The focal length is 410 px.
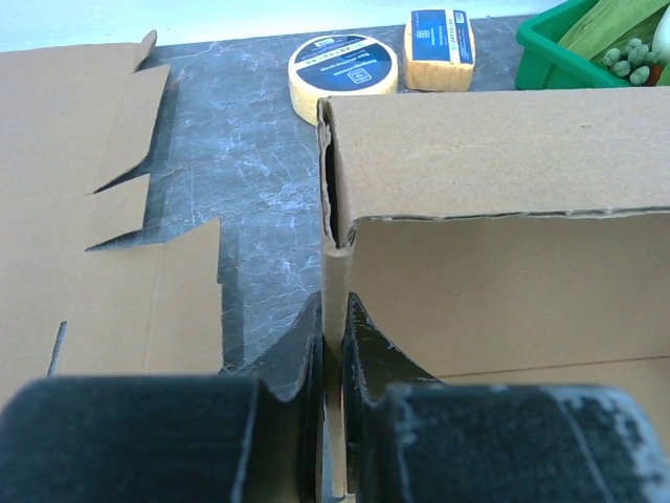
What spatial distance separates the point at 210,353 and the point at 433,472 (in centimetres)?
24.3

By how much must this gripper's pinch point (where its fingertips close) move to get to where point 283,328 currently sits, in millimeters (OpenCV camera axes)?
(-38, 34, 138)

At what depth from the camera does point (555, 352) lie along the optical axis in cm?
24.5

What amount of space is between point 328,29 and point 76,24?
301mm

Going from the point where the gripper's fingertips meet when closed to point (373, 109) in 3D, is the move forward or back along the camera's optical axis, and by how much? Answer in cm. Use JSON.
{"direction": "back", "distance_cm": 3.7}

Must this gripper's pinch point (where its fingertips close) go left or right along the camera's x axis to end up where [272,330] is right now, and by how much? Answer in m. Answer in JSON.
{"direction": "left", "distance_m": 0.046}

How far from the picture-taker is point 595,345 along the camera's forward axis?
0.245m

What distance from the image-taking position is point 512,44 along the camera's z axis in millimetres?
479

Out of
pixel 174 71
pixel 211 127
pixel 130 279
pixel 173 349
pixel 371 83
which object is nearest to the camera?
pixel 173 349

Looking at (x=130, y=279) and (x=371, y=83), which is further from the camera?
(x=371, y=83)

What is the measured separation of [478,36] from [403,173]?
48.9cm

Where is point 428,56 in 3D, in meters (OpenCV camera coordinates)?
(0.087, -0.197, 0.409)

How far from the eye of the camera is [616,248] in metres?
0.195

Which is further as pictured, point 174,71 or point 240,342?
point 174,71

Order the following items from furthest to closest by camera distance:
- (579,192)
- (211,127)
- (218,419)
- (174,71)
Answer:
1. (174,71)
2. (211,127)
3. (579,192)
4. (218,419)

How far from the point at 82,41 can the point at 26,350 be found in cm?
41.0

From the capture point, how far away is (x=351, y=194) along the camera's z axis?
3.53 inches

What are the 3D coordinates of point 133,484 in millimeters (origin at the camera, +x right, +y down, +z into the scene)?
(-15, 16, 29)

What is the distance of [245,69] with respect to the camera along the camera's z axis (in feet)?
1.506

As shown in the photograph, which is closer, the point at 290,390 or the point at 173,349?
the point at 290,390

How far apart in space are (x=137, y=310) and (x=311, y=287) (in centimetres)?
12.7

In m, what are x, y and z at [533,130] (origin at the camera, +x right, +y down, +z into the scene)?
(0.050, -0.032, 0.106)

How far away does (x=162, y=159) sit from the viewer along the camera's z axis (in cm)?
38.2

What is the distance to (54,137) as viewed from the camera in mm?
397

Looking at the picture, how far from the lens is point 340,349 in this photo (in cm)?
11.5

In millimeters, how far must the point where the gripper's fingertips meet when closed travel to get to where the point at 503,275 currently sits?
96

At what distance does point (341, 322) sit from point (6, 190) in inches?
15.65
